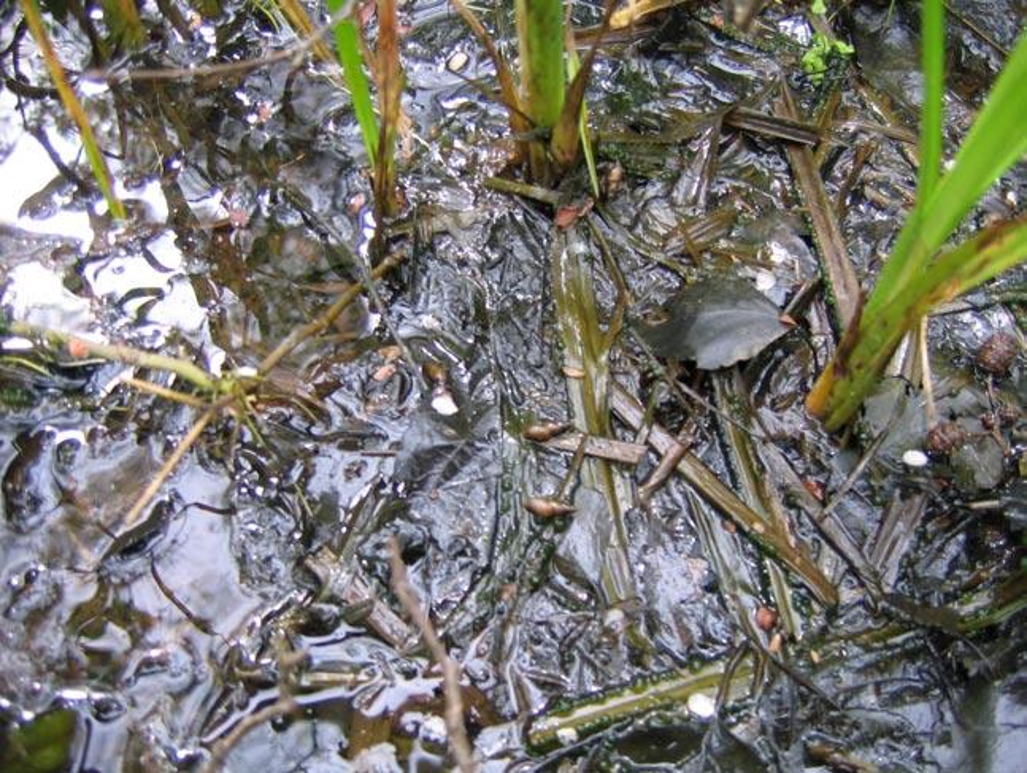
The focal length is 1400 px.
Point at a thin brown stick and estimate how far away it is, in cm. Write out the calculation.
Location: (116, 353)
Endpoints: (7, 326), (216, 380)
Span in pixels = √((216 − 7)² + (380 − 326)²) = 216 px
Actual span ≈ 7.6 cm
Distance from the camera = focal length × actual span ÷ span in pixels = 1400 × 7.6 ÷ 216 = 49.3 cm
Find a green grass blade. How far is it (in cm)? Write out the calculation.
Location: (581, 116)
Endpoints: (567, 27), (597, 199)
Span in pixels = √((597 − 567)² + (199 − 27)²) = 175 px
Actual span ≈ 6.7 cm
Distance from the camera = focal length × actual span ÷ span in pixels = 1400 × 6.7 ÷ 175 = 53.6 cm
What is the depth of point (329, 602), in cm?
47.5
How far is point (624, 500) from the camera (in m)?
0.493
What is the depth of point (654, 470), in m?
0.497
